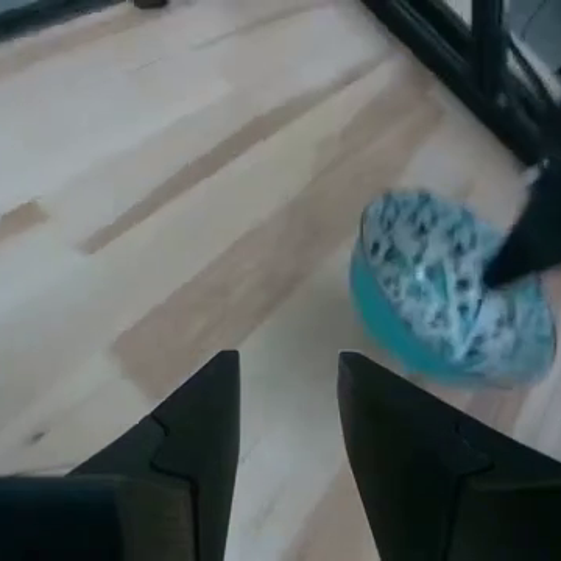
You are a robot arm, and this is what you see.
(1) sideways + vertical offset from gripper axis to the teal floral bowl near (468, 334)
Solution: right by 9.9 centimeters, then down by 5.1 centimeters
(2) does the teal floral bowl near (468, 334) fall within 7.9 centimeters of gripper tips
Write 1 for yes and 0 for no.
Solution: 0
